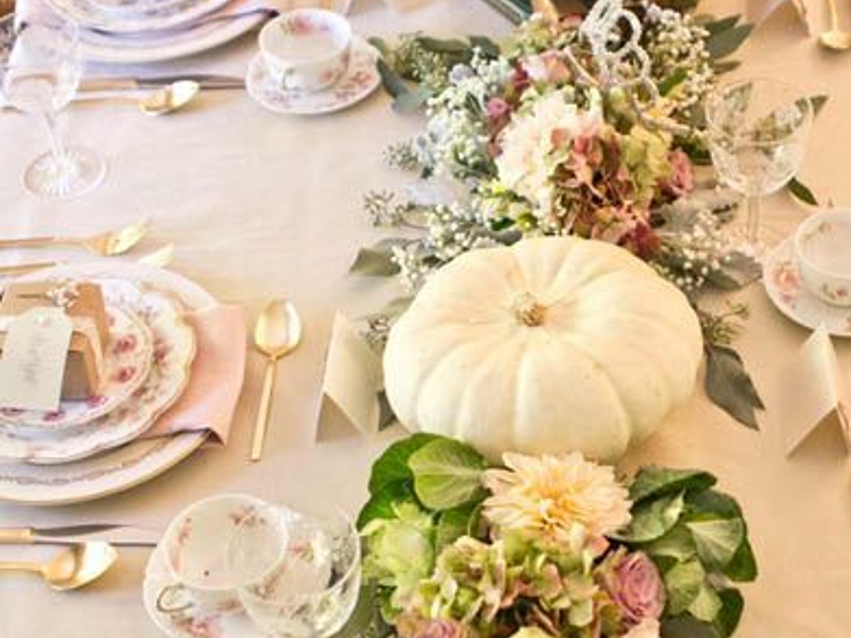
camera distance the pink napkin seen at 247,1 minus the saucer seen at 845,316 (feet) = 1.3
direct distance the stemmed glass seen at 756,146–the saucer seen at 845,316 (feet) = 0.6
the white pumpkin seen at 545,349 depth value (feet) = 7.3
